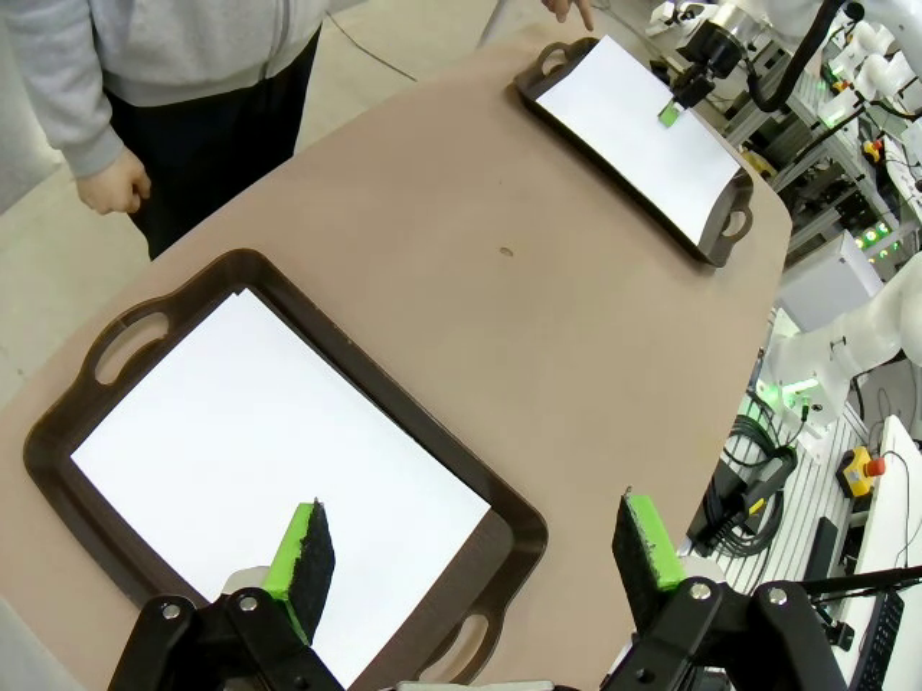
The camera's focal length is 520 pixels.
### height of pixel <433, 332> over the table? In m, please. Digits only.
0.00

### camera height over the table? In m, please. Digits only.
0.44

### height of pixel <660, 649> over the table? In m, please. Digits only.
0.37

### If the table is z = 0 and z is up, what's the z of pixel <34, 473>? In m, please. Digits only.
0.02

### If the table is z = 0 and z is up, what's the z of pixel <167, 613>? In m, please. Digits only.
0.33

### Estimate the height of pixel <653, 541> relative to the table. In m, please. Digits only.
0.35

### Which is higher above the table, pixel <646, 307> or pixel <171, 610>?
pixel <171, 610>

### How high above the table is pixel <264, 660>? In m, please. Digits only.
0.35

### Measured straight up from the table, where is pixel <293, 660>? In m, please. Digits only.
0.35

